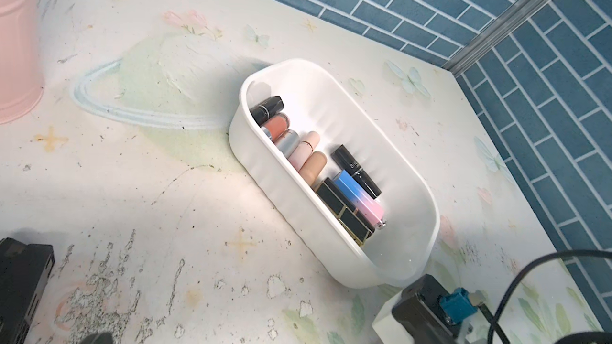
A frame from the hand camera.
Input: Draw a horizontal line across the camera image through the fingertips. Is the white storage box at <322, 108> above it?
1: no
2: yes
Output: 2
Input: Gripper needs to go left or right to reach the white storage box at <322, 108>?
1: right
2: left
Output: 1
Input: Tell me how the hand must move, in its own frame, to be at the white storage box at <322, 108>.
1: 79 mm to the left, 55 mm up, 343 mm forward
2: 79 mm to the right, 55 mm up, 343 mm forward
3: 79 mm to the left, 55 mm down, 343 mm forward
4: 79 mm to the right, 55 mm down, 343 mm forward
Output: 4
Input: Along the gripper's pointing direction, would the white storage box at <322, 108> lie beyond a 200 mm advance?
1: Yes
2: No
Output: 1
